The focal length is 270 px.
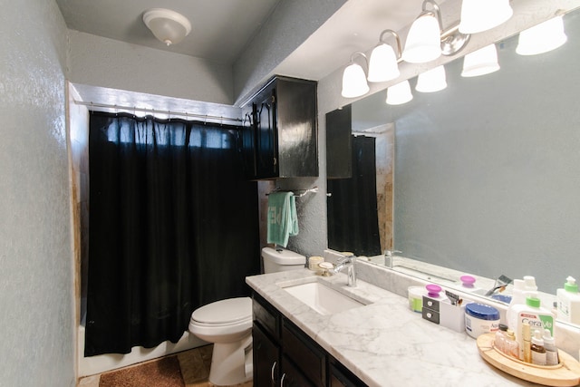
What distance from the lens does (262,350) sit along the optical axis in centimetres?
135

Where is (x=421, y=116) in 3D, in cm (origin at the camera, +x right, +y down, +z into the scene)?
(58, -34, 121)

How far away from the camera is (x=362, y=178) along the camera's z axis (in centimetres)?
152

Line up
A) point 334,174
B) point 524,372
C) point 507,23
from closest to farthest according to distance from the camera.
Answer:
point 524,372 < point 507,23 < point 334,174

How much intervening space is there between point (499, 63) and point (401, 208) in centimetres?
66

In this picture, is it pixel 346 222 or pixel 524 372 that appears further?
pixel 346 222

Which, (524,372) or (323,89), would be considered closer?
(524,372)

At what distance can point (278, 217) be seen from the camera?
77.9 inches

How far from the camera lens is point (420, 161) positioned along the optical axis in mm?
1227

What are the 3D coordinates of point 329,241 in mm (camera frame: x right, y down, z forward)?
(247, 301, 1719)

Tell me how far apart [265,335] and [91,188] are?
5.27 feet

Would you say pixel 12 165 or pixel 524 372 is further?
pixel 12 165

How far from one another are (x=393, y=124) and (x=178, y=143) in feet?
5.43

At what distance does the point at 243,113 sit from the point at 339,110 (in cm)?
94

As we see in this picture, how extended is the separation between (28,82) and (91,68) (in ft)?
2.96

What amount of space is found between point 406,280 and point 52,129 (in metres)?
1.79

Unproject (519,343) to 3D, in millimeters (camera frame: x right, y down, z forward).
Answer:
(585, 383, 698)

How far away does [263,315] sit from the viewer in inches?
52.4

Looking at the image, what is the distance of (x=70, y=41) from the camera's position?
67.9 inches

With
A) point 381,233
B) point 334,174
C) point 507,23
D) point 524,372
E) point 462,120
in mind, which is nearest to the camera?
point 524,372

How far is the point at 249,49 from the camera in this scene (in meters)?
1.93

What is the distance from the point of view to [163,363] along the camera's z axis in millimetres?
2084

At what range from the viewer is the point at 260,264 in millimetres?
2514
